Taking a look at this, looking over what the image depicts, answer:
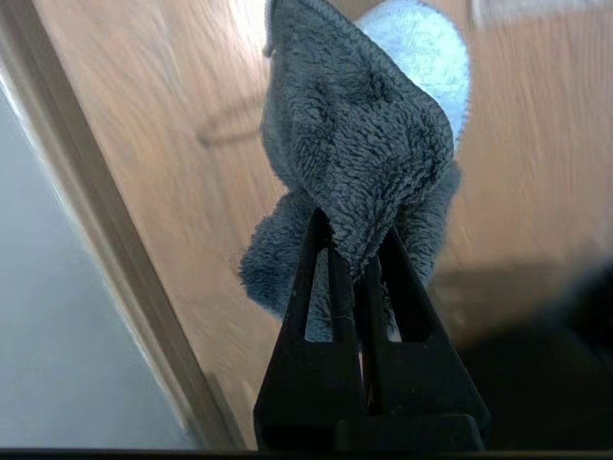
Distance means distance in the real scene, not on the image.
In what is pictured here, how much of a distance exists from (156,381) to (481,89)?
52.3 cm

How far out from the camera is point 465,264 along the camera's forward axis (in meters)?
0.522

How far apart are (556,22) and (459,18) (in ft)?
0.292

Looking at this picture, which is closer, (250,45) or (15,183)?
(15,183)

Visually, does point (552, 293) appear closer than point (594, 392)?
No

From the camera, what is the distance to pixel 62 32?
0.410m

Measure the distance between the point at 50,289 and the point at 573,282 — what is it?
0.601 meters

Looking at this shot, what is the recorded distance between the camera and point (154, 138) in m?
0.461

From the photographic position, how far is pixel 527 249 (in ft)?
1.664

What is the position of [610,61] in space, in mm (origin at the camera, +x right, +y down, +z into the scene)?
(294, -163, 398)

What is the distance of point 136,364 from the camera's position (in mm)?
511

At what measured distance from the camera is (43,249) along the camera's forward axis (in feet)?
1.280

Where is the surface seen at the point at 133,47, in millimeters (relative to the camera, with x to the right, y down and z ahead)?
(-171, -179, 415)

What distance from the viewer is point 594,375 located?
36.0cm

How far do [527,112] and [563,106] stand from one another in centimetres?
3.5

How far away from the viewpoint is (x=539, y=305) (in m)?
0.548

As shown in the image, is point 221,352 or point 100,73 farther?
point 221,352
